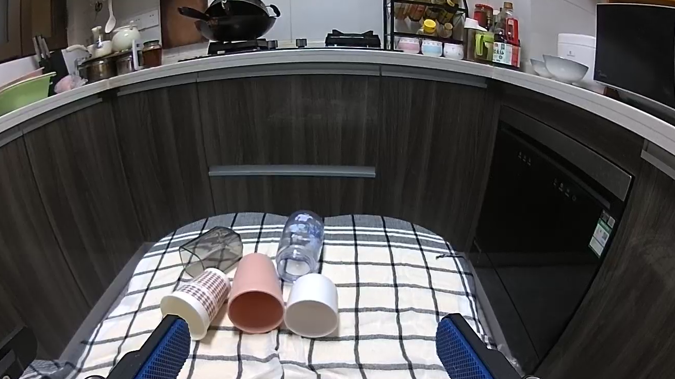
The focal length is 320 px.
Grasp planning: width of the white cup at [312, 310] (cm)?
6.2 cm.

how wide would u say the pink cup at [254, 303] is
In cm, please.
6.4 cm.

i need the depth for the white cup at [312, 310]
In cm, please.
38.1 cm.

